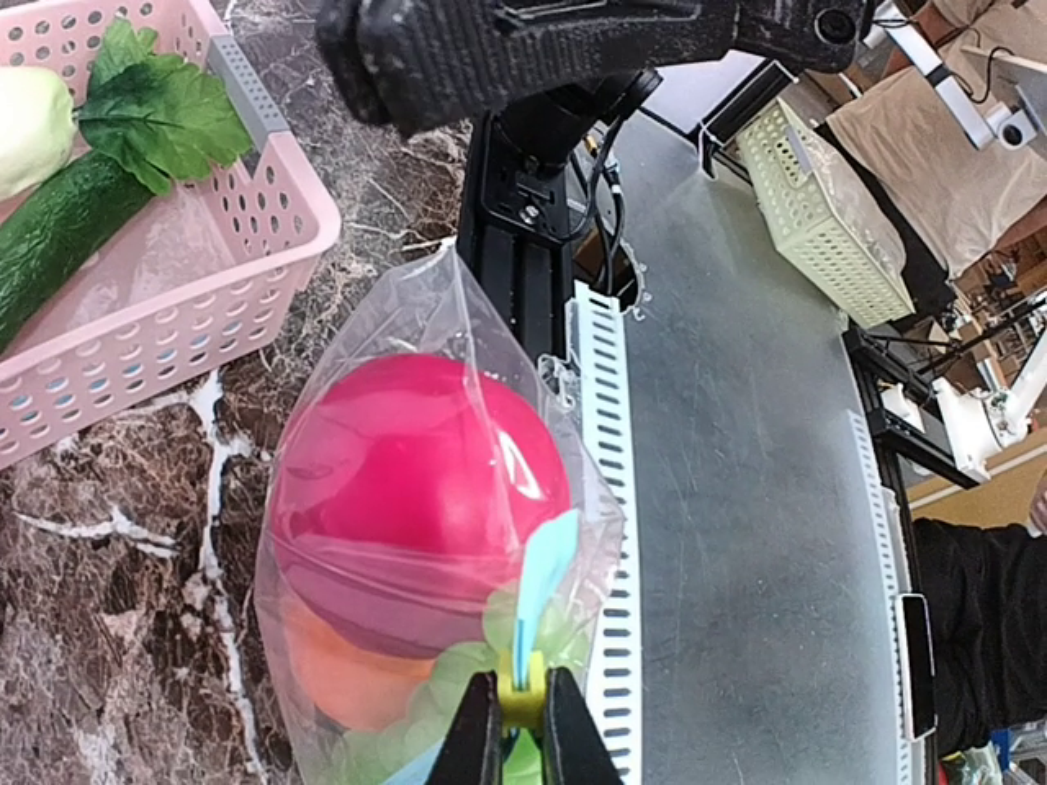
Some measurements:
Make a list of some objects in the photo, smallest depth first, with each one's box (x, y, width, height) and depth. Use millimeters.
- red ball: [270, 355, 301, 302], 105 mm
- green cucumber: [0, 152, 154, 201], 184 mm
- green leafy vegetable: [79, 20, 173, 175], 204 mm
- pink plastic basket: [0, 0, 340, 468], 256 mm
- black smartphone: [895, 594, 42, 147], 439 mm
- light green plastic basket: [738, 100, 175, 227], 518 mm
- clear plastic bag: [800, 131, 106, 147], 564 mm

